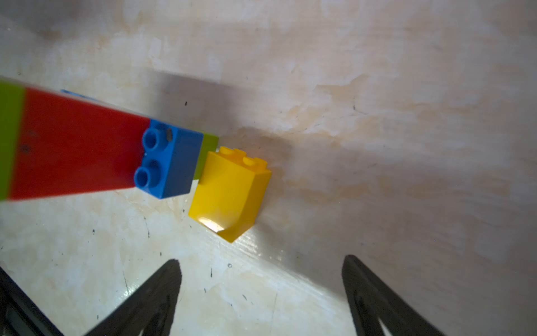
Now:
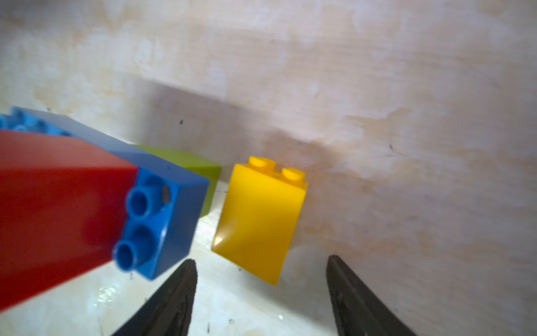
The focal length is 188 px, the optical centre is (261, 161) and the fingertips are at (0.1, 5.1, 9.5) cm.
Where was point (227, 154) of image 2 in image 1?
[222, 126]
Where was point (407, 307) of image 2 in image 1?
[371, 241]
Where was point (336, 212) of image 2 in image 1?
[311, 166]
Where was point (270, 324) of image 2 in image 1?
[261, 264]
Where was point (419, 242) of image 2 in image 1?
[379, 185]
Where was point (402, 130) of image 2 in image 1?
[363, 93]
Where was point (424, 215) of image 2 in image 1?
[383, 162]
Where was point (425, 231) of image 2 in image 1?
[383, 175]
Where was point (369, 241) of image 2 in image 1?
[339, 188]
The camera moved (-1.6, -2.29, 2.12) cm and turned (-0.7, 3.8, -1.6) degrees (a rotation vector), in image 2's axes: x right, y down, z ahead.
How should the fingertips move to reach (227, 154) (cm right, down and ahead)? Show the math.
In image 1: (222, 126)
Lens distortion: small
Without the rotation = (222, 126) rotated by (0.7, -3.8, 1.6) degrees = (210, 122)
Parallax in y = 122 - 154 = -32 px
Pixels from centre = 122 - 161 = -39 px
Depth = (focal length * move down - pixels from centre * move ahead) / parallax = (188 * (-2.29) - (-39) * 2.12) / (-32) = (-430.52 - (-82.68)) / (-32) = -347.84 / (-32) = 10.9 cm
Right of the camera = (x - centre x) * depth / focal length = (227 - 261) * 10.9 / 188 = -2.0 cm
Down from the camera = (y - centre y) * depth / focal length = (154 - 161) * 10.9 / 188 = -0.4 cm
From the fingertips = (right, down, depth) - fingertips = (-2.0, -0.4, 10.9) - (0.1, 5.1, 9.5) = (-2.1, -5.5, 1.4) cm
Between the fingers? no
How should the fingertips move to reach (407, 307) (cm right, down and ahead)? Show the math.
In image 1: (371, 241)
Lens distortion: small
Without the rotation = (371, 241) rotated by (0.7, -3.8, 1.6) degrees = (352, 238)
Parallax in y = 238 - 307 = -69 px
Pixels from centre = 238 - 161 = 77 px
Depth = (focal length * move down - pixels from centre * move ahead) / parallax = (188 * (-2.29) - 77 * 2.12) / (-69) = (-430.52 - 163.24) / (-69) = -593.76 / (-69) = 8.6 cm
Right of the camera ≈ 6.7 cm
Down from the camera ≈ 6.2 cm
From the fingertips = (right, down, depth) - fingertips = (6.7, 6.2, 8.6) - (0.1, 5.1, 9.5) = (6.6, 1.1, -0.9) cm
Between the fingers? no
